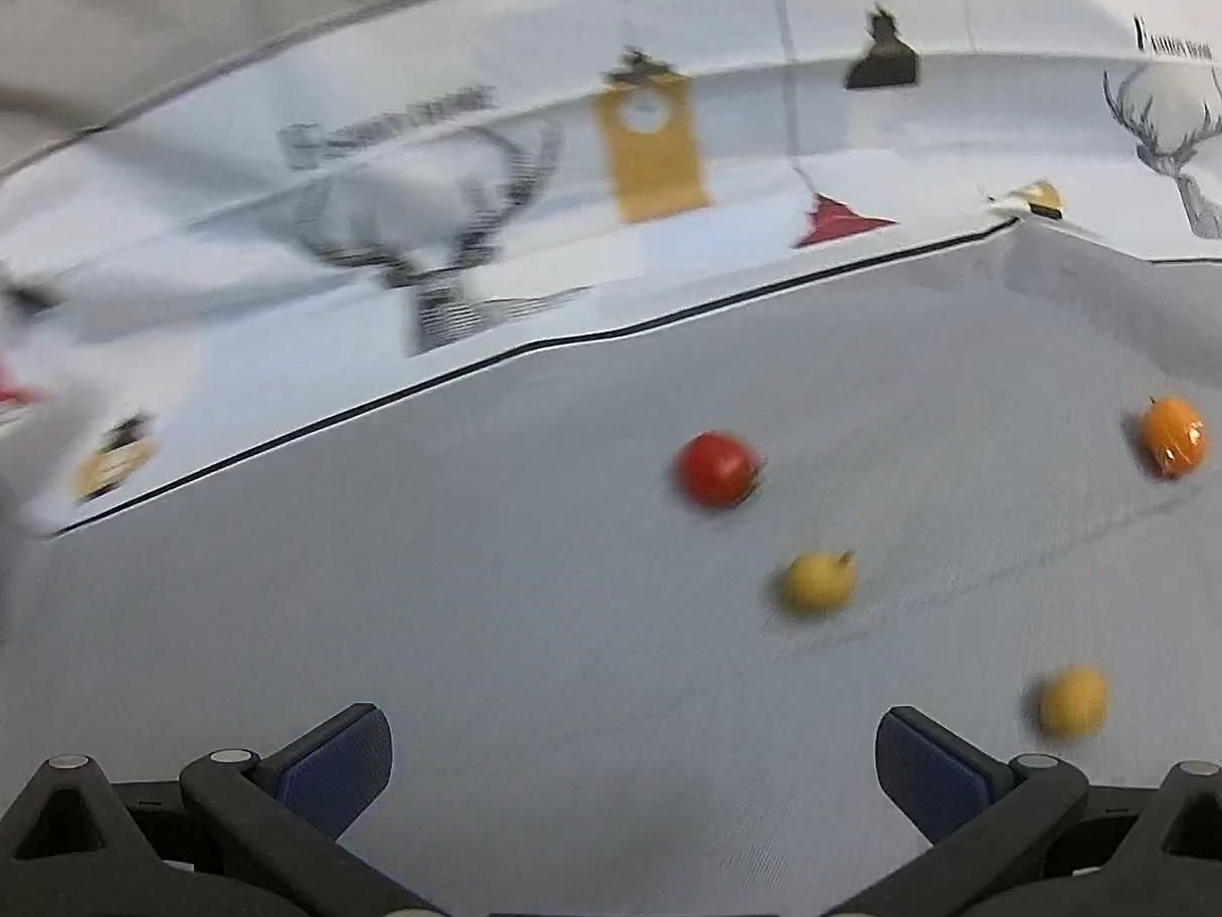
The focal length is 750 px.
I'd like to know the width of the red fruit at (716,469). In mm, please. 35 mm
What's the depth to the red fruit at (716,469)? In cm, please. 30.6 cm
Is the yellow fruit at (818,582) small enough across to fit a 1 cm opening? no
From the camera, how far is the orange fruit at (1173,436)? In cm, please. 29.8 cm
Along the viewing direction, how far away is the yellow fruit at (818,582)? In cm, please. 27.2 cm
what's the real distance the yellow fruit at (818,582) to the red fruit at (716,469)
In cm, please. 6.6 cm
